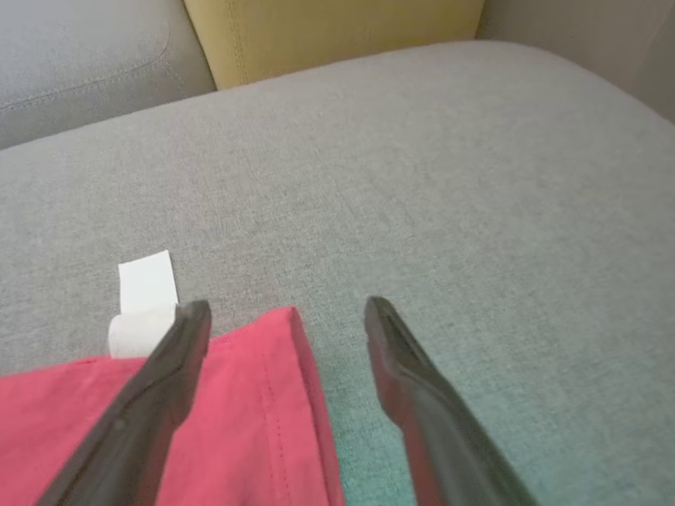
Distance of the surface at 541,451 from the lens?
Somewhere near 13.8 cm.

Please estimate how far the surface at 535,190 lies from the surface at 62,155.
Somewhere around 29.6 cm.

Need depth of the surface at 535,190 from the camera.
The depth is 21.9 cm.

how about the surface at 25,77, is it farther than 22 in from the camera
No.

